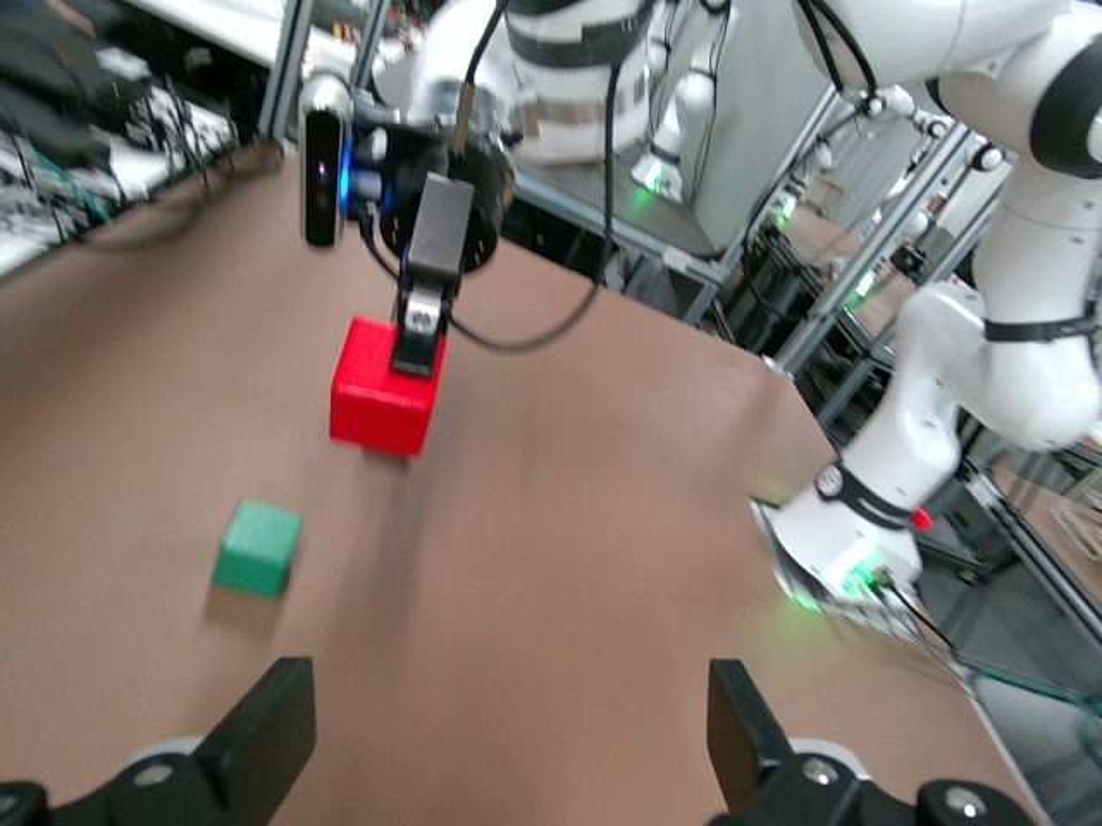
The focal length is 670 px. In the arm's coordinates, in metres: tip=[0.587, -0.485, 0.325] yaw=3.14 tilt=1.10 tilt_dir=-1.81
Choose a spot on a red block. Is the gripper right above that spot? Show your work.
Red block: pixel (388, 388)
Going straight down, the gripper lands: below the image
Offset right in the image ≈ -0.054 m
Offset up in the image ≈ 0.233 m
Image right, in the arm's axes = (cos(yaw), sin(yaw)) = (cos(3.14), sin(3.14)) = (-1.000, 0.002)
Image up, in the arm's axes = (-sin(yaw), cos(yaw)) = (-0.002, -1.000)
Move = offset right * image right + offset up * image up = -0.054 * (-1.000, 0.002) + 0.233 * (-0.002, -1.000) = (0.054, -0.233) m
New position = tip + move = (0.587, -0.485) + (0.054, -0.233) = (0.641, -0.718) m
Distance to move = sqrt(0.054^2 + (-0.233)^2) = 0.239 m
Lined up (within 0.02 m)? 0.239 >= 0.02, so no
